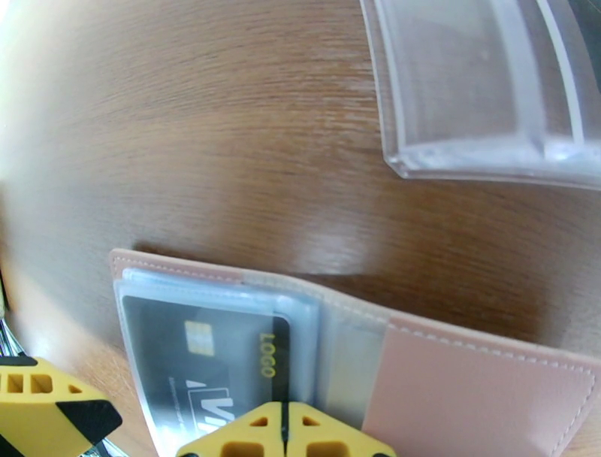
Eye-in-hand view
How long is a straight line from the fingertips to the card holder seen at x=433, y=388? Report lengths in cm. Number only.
4.6
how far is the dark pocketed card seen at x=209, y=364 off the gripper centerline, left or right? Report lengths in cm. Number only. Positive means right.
-2.7
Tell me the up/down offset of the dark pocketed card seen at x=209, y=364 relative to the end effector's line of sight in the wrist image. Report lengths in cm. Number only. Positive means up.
1.6
